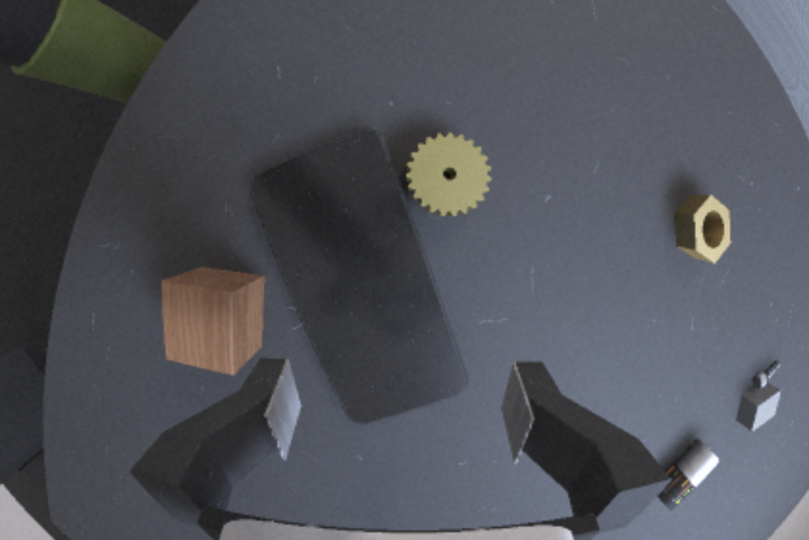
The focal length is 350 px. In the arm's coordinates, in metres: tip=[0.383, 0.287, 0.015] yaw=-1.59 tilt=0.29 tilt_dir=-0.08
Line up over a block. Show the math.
Block: at (757, 405)
Going straight down, the gripper lands at: (400, 323)
Error right in the image: about 0.320 m
Error up in the image: about -0.077 m
Image right, in the arm's axes = (cos(yaw), sin(yaw)) = (cos(-1.59), sin(-1.59)) = (-0.019, -1.000)
Image up, in the arm's axes = (-sin(yaw), cos(yaw)) = (1.000, -0.019)
Move = error right * image right + error up * image up = 0.320 * (-0.019, -1.000) + (-0.077) * (1.000, -0.019) = (-0.083, -0.319) m
Goal = tip + move = (0.383, 0.287) + (-0.083, -0.319) = (0.300, -0.032) m
Length of the move = sqrt((-0.083)^2 + (-0.319)^2) = 0.330 m
Lined up to begin with (within 0.02 m)? 0.330 >= 0.02, so no
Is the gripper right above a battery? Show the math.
Battery: at (688, 473)
Going straight down, the gripper lands at: (400, 323)
Error right in the image: about 0.241 m
Error up in the image: about -0.130 m
Image right, in the arm's axes = (cos(yaw), sin(yaw)) = (cos(-1.59), sin(-1.59)) = (-0.019, -1.000)
Image up, in the arm's axes = (-sin(yaw), cos(yaw)) = (1.000, -0.019)
Move = error right * image right + error up * image up = 0.241 * (-0.019, -1.000) + (-0.130) * (1.000, -0.019) = (-0.135, -0.239) m
Goal = tip + move = (0.383, 0.287) + (-0.135, -0.239) = (0.248, 0.048) m
Length of the move = sqrt((-0.135)^2 + (-0.239)^2) = 0.274 m
Lined up (within 0.02 m)? 0.274 >= 0.02, so no
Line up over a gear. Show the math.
Gear: at (432, 174)
Going straight down, the gripper lands at: (400, 323)
Error right in the image: about 0.015 m
Error up in the image: about 0.075 m
Image right, in the arm's axes = (cos(yaw), sin(yaw)) = (cos(-1.59), sin(-1.59)) = (-0.019, -1.000)
Image up, in the arm's axes = (-sin(yaw), cos(yaw)) = (1.000, -0.019)
Move = error right * image right + error up * image up = 0.015 * (-0.019, -1.000) + 0.075 * (1.000, -0.019) = (0.075, -0.016) m
Goal = tip + move = (0.383, 0.287) + (0.075, -0.016) = (0.458, 0.271) m
Length of the move = sqrt(0.075^2 + (-0.016)^2) = 0.077 m
Lined up to begin with (within 0.02 m)? 0.077 >= 0.02, so no
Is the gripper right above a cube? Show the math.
Cube: at (212, 319)
Going straight down, the gripper lands at: (400, 323)
Error right in the image: about -0.089 m
Error up in the image: about 0.012 m
Image right, in the arm's axes = (cos(yaw), sin(yaw)) = (cos(-1.59), sin(-1.59)) = (-0.019, -1.000)
Image up, in the arm's axes = (-sin(yaw), cos(yaw)) = (1.000, -0.019)
Move = error right * image right + error up * image up = -0.089 * (-0.019, -1.000) + 0.012 * (1.000, -0.019) = (0.014, 0.089) m
Goal = tip + move = (0.383, 0.287) + (0.014, 0.089) = (0.397, 0.376) m
Length of the move = sqrt(0.014^2 + 0.089^2) = 0.090 m
Lined up (within 0.02 m)? 0.090 >= 0.02, so no
